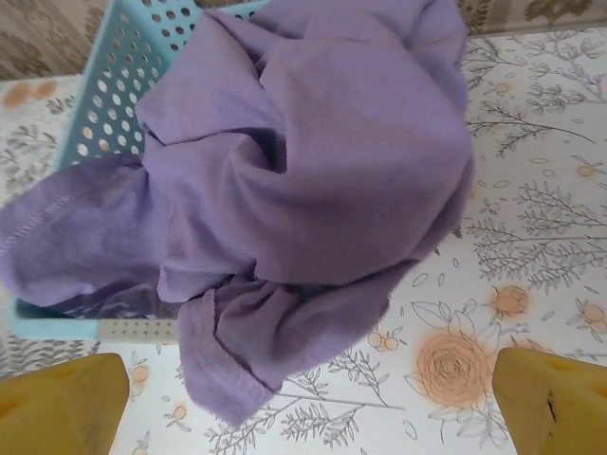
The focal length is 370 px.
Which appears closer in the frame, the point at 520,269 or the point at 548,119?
the point at 520,269

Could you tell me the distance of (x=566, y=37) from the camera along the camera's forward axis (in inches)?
11.60

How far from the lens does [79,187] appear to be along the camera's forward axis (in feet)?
0.795

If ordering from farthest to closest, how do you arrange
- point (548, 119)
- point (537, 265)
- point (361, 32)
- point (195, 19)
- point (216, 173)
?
1. point (195, 19)
2. point (548, 119)
3. point (537, 265)
4. point (216, 173)
5. point (361, 32)

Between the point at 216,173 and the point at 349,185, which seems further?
the point at 216,173

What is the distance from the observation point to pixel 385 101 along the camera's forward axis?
0.147 meters

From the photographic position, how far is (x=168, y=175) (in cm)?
22.4

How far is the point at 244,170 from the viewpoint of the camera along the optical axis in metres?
0.153

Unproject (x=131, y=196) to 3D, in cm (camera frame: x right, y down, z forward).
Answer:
(-12.9, -2.3, 27.2)

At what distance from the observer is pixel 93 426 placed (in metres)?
0.081

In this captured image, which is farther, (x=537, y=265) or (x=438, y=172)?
(x=537, y=265)

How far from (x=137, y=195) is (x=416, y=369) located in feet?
0.750

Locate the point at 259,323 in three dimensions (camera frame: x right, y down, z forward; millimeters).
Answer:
(-18, 38, 146)

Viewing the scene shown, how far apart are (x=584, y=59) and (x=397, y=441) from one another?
0.310 metres

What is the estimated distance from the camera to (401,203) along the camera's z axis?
0.143 metres

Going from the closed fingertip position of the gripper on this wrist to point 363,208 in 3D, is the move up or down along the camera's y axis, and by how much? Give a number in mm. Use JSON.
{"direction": "up", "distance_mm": 43}

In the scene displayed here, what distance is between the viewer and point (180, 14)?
33.0cm

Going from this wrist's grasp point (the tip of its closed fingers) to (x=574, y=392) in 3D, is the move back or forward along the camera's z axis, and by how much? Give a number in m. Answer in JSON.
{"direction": "back", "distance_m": 0.026}

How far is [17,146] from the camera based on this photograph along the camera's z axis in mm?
394

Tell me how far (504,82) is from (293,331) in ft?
0.871

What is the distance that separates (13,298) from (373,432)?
0.739 ft

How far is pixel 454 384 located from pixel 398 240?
12.6cm

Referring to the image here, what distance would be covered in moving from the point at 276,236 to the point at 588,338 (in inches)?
7.70

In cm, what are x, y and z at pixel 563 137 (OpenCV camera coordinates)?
(18.5, -6.4, 26.3)

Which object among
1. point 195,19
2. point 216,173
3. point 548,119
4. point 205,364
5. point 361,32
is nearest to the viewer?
point 205,364

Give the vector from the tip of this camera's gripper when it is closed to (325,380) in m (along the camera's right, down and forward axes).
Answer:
(0.011, 0.063, 0.144)

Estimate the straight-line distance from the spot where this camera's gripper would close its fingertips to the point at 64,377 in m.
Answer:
0.055
